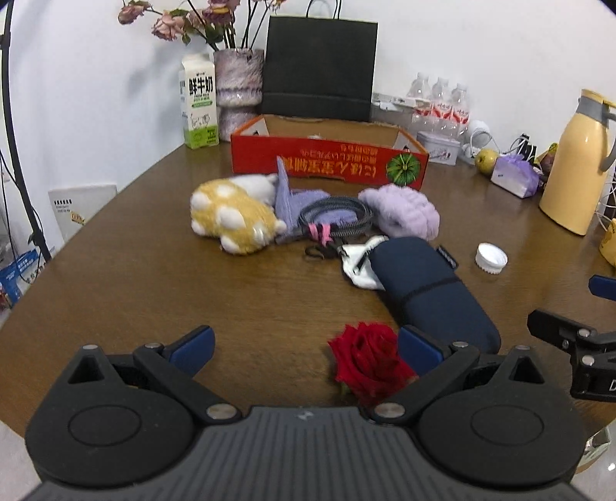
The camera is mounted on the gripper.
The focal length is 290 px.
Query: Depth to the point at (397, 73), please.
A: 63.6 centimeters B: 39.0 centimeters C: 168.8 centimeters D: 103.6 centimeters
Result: A
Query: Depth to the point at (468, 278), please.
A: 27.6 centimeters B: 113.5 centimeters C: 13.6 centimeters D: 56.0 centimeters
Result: A
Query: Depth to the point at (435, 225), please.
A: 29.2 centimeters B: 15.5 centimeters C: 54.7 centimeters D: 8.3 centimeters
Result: A
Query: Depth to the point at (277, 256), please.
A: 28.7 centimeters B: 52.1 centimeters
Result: A
